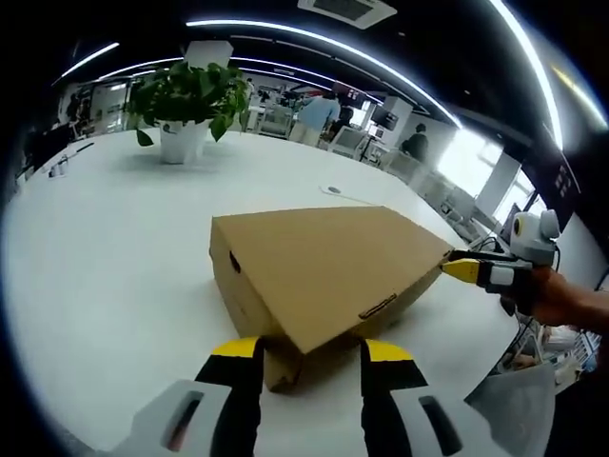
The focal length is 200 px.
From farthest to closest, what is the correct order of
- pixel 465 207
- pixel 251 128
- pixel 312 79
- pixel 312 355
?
1. pixel 312 79
2. pixel 251 128
3. pixel 465 207
4. pixel 312 355

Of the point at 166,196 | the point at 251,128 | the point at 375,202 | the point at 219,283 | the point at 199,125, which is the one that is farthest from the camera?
the point at 251,128

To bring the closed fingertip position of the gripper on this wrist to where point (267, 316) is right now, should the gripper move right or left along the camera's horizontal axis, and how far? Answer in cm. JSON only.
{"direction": "left", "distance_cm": 2.2}

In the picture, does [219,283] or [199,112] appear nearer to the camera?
[219,283]

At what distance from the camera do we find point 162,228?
9.90 inches

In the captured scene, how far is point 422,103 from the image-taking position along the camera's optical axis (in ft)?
11.98

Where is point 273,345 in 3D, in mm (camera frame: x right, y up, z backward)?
(-23, -56, -104)

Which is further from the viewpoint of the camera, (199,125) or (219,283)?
(199,125)

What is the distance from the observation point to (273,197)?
1.412 feet

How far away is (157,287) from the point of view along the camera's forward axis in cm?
18.5

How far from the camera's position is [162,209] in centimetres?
28.1

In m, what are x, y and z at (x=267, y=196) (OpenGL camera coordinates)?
(-0.101, 0.113, -0.425)

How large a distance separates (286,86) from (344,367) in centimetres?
656.4

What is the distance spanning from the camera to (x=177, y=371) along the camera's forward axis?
0.430 ft

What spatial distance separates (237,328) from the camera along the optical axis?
166 millimetres

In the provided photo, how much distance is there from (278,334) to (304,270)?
0.04 meters

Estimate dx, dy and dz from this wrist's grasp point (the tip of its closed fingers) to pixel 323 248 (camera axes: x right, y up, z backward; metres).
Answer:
(0.010, 0.050, -0.025)

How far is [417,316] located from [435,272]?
0.14 meters

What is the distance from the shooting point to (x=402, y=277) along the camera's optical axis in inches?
5.83

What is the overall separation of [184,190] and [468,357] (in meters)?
0.65

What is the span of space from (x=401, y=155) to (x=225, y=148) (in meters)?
2.37

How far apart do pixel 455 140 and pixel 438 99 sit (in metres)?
1.13

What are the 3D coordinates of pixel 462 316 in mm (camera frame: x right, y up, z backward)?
(329, -151, -333)

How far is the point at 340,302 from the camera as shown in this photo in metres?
0.11

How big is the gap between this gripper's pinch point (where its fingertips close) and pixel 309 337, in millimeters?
35

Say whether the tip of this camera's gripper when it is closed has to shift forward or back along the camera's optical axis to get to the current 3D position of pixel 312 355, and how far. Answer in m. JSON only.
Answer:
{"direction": "back", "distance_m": 0.036}

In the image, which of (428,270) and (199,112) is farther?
(199,112)
